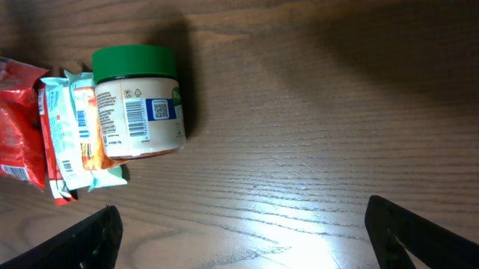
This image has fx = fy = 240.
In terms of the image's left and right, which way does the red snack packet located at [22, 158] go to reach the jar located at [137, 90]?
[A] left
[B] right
B
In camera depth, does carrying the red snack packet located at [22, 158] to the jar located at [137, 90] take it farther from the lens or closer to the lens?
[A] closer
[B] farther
A
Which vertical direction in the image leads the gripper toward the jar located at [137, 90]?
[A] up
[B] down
A
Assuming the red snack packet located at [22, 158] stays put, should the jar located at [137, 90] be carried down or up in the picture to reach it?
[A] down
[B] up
A
